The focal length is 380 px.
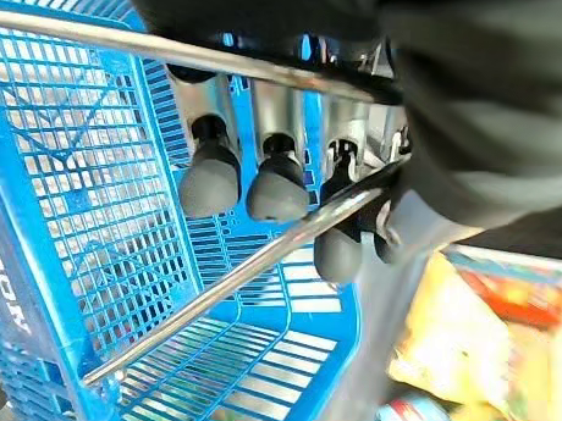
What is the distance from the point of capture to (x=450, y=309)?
2.374ft

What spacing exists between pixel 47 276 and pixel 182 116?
0.11 metres

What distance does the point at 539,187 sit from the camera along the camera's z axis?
65mm

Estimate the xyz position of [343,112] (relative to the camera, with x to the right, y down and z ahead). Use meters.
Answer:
(0.021, -0.032, 0.128)

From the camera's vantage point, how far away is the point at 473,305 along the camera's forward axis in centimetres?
72.9

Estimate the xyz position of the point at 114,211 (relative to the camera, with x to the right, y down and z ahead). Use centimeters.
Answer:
(-17.6, 0.2, 40.5)

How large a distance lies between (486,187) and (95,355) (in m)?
0.20

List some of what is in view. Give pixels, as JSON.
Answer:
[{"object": "handle bars", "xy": [237, 281]}]

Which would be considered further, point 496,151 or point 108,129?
point 108,129

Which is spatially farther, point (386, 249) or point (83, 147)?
point (83, 147)

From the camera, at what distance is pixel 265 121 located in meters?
0.13

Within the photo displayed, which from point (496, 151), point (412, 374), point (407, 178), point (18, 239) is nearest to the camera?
point (496, 151)

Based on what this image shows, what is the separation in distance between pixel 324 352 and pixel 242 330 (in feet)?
0.34

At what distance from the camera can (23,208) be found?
0.17 metres

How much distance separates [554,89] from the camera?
50mm

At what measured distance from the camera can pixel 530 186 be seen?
0.212 feet

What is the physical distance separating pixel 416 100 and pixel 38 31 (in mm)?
114

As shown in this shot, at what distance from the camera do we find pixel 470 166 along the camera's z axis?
6.5 centimetres
